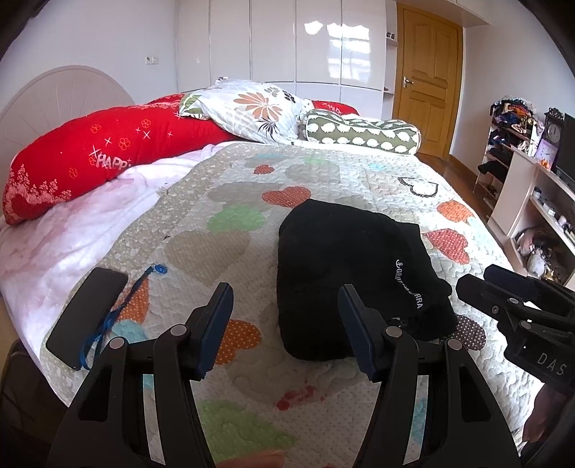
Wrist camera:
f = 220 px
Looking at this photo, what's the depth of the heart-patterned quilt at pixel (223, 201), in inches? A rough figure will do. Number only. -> 16
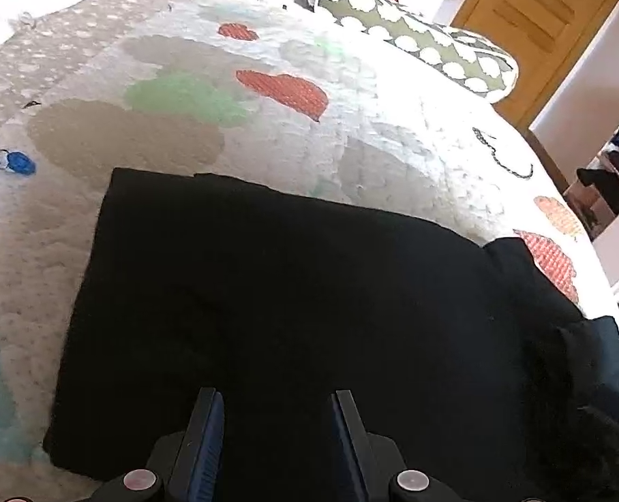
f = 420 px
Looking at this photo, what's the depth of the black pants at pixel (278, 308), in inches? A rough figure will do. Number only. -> 6
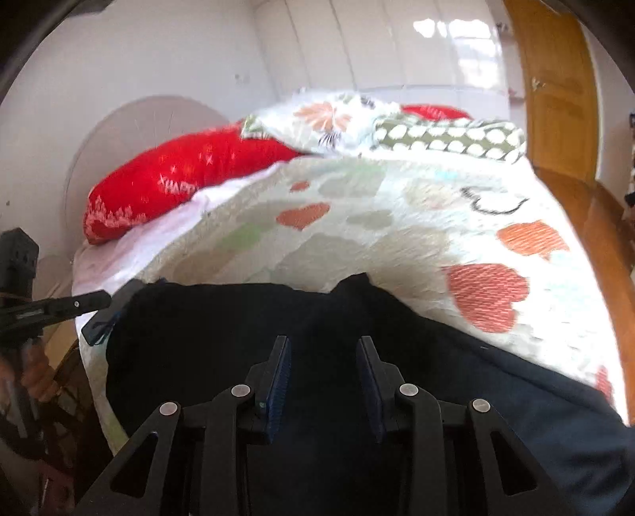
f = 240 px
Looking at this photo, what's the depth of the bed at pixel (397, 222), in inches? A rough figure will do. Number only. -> 12
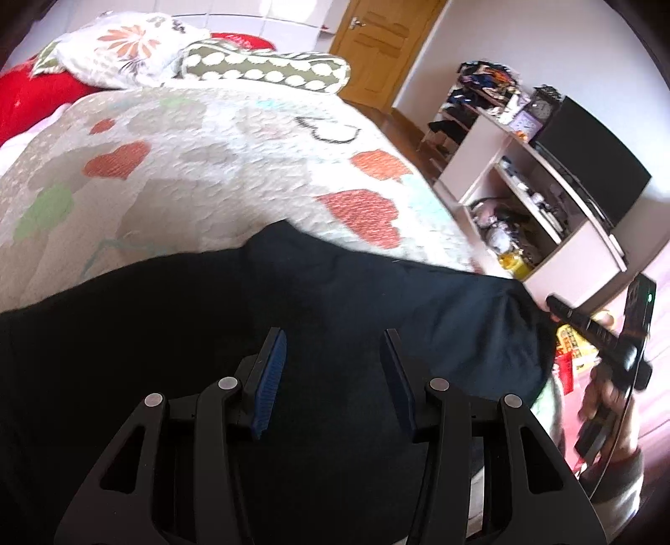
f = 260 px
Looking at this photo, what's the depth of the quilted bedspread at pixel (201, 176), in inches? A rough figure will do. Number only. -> 9
